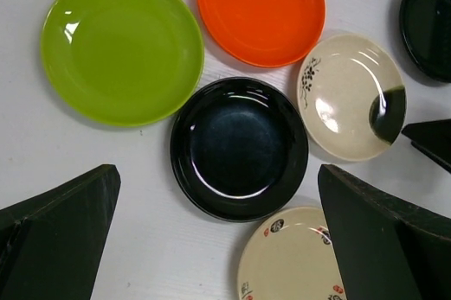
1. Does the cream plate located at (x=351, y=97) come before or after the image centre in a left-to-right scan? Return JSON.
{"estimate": "after"}
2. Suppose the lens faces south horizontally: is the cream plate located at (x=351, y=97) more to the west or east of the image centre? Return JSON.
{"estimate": "west"}
